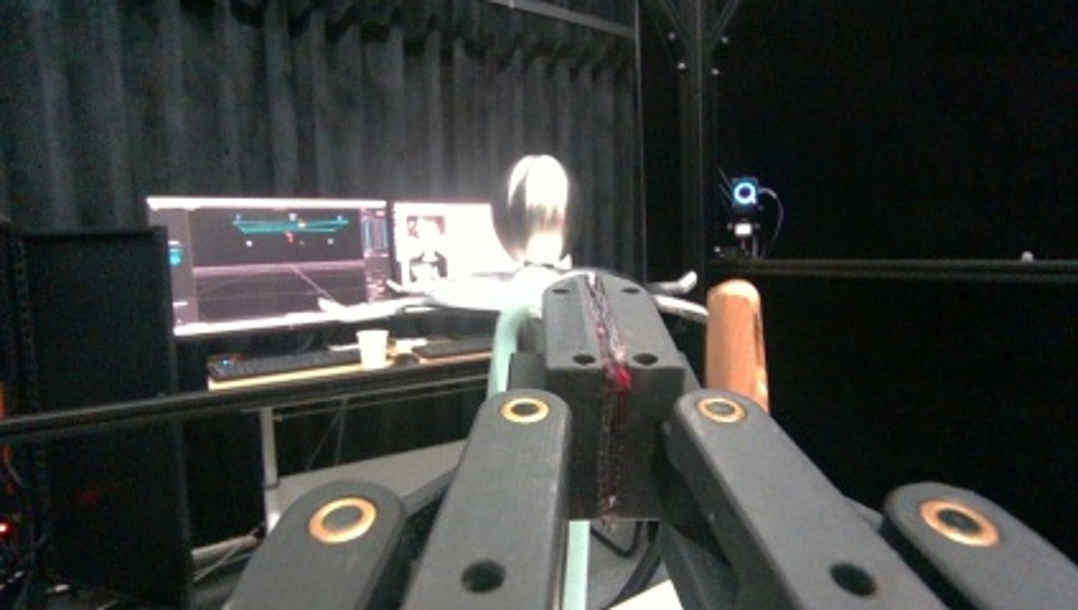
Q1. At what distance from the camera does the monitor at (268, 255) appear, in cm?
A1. Approx. 148 cm.

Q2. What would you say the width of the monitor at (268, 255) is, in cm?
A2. Approx. 34 cm.

